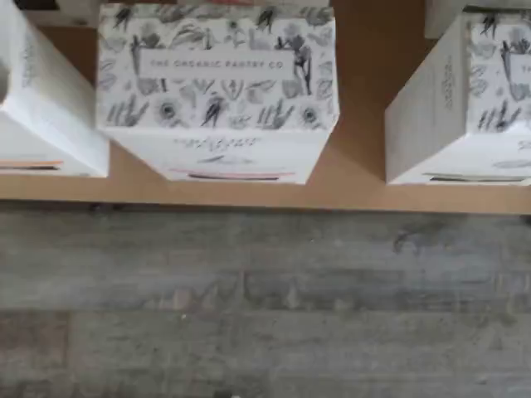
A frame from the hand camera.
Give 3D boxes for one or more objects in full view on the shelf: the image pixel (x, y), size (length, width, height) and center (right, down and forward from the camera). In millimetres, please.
1. white patterned box: [194, 92], [117, 69, 189], [-24, -53, 342] mm

